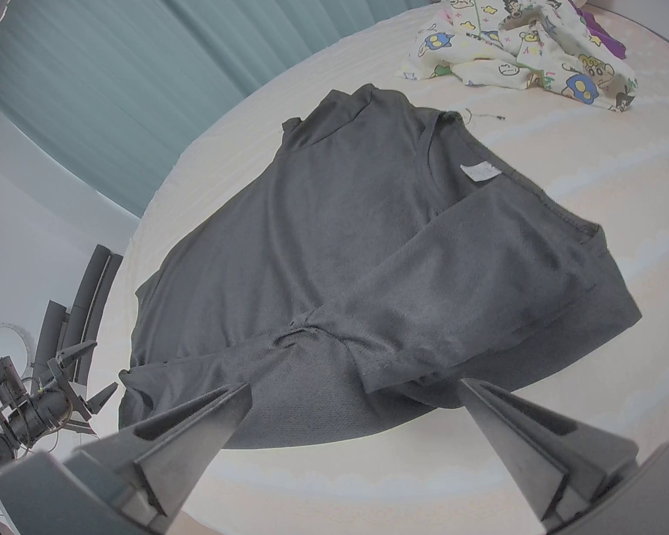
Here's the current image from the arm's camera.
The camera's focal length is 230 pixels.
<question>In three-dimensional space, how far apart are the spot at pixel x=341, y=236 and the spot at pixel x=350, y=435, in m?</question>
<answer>0.149</answer>
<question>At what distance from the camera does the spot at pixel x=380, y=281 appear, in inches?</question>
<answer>5.7</answer>
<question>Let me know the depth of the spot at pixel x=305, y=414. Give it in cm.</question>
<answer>13.4</answer>
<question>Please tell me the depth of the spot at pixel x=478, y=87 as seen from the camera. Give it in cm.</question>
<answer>20.3</answer>
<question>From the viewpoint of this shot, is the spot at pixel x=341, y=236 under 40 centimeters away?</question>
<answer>yes</answer>
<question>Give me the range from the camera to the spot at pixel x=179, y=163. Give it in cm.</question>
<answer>103.1</answer>
